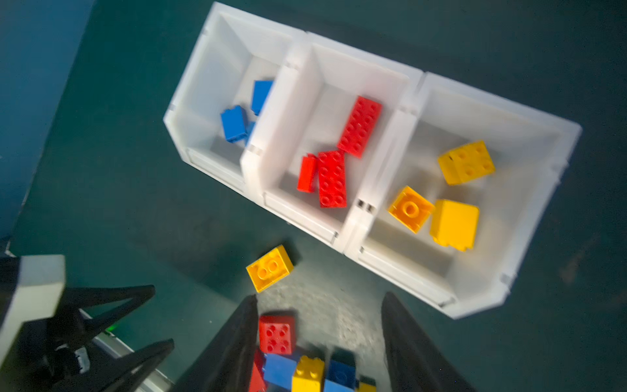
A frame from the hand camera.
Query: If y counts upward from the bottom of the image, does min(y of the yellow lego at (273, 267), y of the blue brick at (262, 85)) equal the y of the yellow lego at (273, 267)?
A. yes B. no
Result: A. yes
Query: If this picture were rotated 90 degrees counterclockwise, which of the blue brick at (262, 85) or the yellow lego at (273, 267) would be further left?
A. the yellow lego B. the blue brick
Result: B. the blue brick
